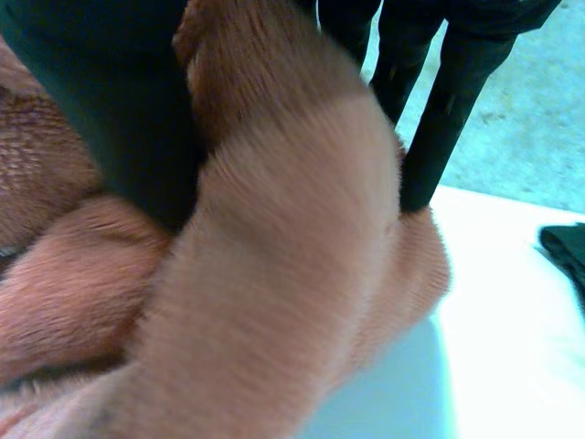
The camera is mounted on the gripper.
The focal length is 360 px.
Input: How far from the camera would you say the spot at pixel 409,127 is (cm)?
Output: approx. 54.1 cm
